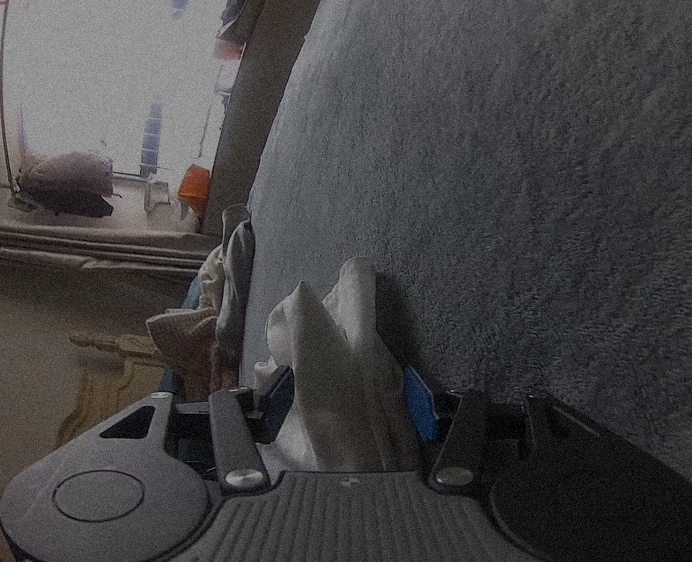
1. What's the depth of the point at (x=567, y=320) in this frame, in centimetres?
9.2 centimeters.
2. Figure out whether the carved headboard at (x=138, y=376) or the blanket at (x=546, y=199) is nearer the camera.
The blanket.
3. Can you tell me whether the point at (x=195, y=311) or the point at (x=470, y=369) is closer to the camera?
The point at (x=470, y=369).
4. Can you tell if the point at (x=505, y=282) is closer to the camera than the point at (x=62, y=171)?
Yes.
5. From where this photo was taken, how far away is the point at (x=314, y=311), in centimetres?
16.1 centimeters.
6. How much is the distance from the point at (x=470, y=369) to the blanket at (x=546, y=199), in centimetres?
6.9 centimeters.
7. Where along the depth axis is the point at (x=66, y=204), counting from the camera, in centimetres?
168.7 centimeters.
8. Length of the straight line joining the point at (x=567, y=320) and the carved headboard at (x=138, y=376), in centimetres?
188.9 centimeters.
